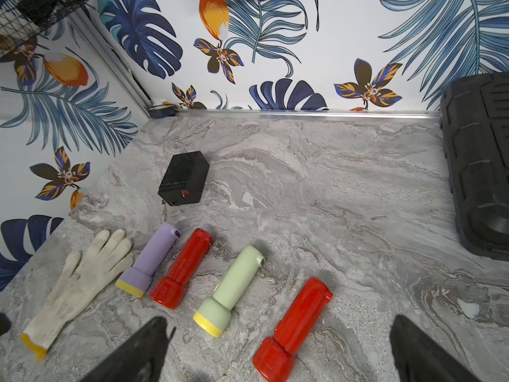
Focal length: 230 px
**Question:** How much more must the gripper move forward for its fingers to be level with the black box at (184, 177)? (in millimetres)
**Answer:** 364 mm

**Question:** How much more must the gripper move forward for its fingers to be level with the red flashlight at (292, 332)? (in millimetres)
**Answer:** 119 mm

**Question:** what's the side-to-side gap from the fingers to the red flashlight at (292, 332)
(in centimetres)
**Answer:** right: 1.3 cm

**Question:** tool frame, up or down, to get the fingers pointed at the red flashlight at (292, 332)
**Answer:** down

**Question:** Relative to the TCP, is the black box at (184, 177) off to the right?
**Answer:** no

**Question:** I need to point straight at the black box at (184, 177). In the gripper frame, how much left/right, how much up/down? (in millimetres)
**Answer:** left: 196 mm, down: 80 mm

